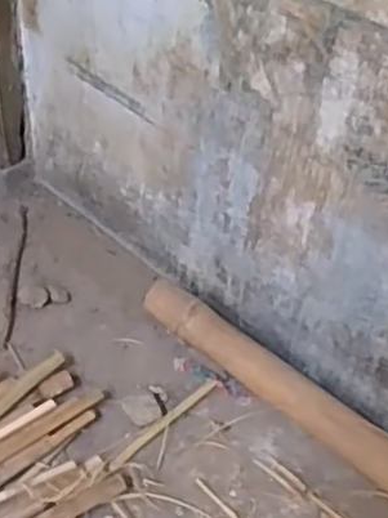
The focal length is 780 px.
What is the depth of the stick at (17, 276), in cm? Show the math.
Opposite edges: (25, 206), (7, 345)
Physical span ~ 24.0 cm
Span in pixels = sqrt((25 - 7)**2 + (345 - 206)**2) = 140 px
Depth = focal length * physical span / span in pixels = 780 * 24.0 / 140 = 133.7 cm
